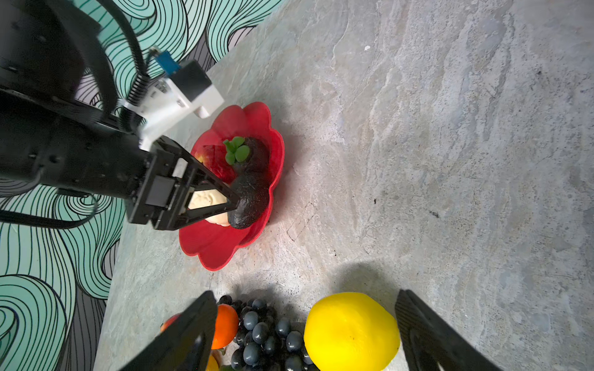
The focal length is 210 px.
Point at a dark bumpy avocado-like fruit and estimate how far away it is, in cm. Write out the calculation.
Pixel: (250, 184)
Edges: (246, 227), (251, 172)
Span in pixels = sqrt((251 - 246)^2 + (227 - 172)^2) = 55 px
Actual span ≈ 7.6 cm
Depth = focal length * actual span / span in pixels = 210 * 7.6 / 55 = 29.0 cm
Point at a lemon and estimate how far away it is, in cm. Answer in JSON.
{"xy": [351, 336], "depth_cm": 16.6}
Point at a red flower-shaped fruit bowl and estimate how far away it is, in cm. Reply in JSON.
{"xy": [211, 241], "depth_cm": 34.0}
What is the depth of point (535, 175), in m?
0.174
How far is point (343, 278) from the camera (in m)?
0.239
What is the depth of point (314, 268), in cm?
26.2
